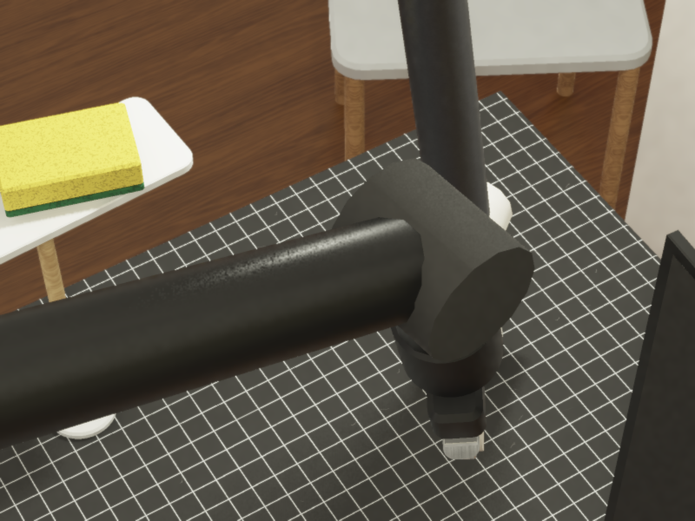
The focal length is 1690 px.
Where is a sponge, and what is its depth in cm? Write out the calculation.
Location: (68, 160)
Edges: (58, 114), (76, 203)
Size in pixels = sqrt((76 - 58)^2 + (203 - 114)^2) = 91 px
Physical size: about 6.7 cm
Depth = focal length * physical size / size in pixels = 1690 * 6.7 / 91 = 124.4 cm
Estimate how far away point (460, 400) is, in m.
0.99
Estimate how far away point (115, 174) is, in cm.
116.0
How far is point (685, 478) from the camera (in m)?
1.04
